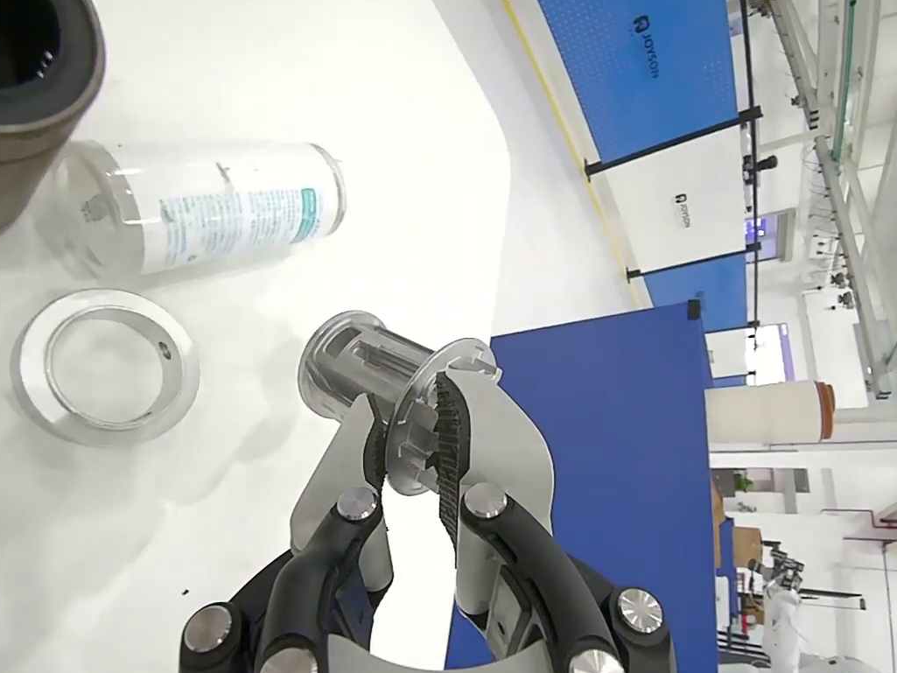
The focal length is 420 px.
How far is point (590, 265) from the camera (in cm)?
287.5
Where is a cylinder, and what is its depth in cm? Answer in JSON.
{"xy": [784, 412], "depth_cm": 48.9}
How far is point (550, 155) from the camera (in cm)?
242.7
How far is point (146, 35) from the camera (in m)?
0.160
